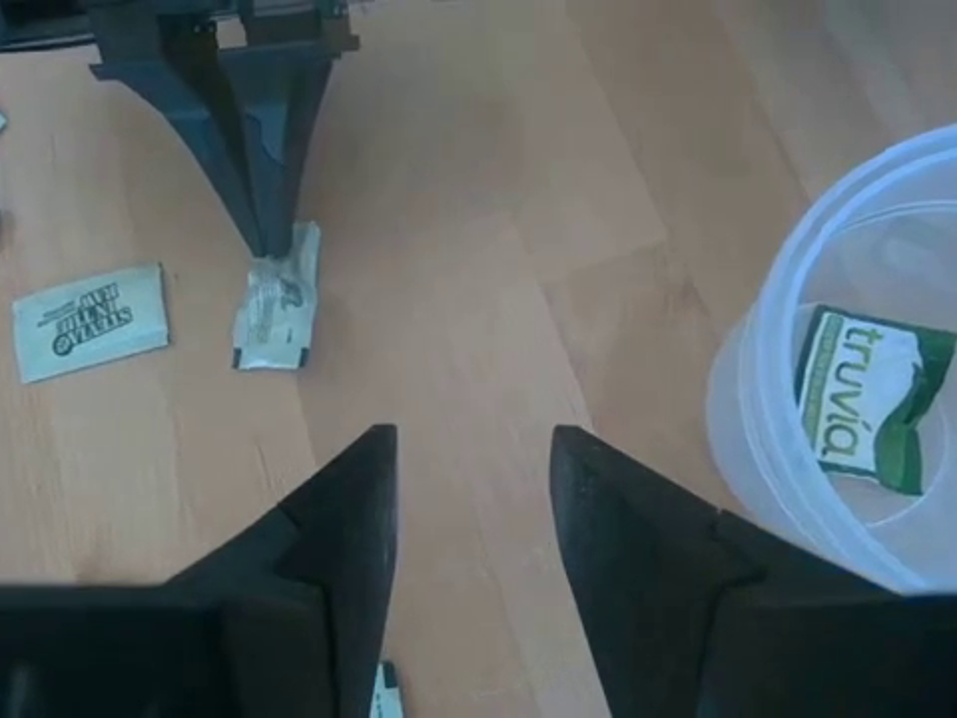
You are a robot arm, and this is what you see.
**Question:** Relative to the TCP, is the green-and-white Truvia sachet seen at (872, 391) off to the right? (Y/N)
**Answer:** Y.

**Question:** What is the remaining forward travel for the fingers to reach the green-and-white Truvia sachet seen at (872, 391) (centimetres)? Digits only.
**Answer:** 8.6

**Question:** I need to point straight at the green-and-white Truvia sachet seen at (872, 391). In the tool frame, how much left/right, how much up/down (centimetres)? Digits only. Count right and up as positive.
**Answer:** [13.4, -2.4]

